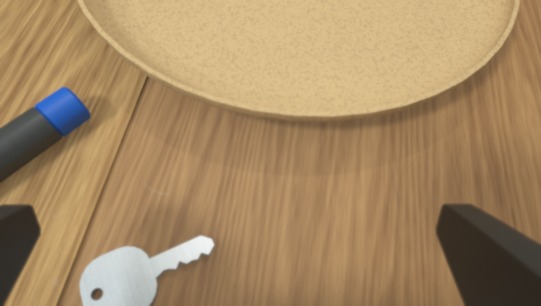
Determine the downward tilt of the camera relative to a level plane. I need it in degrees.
approx. 61 degrees
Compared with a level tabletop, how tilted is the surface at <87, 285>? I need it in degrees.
approx. 0 degrees
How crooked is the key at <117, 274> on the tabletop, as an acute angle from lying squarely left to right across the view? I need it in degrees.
approx. 26 degrees
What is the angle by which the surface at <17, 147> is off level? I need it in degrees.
approx. 50 degrees
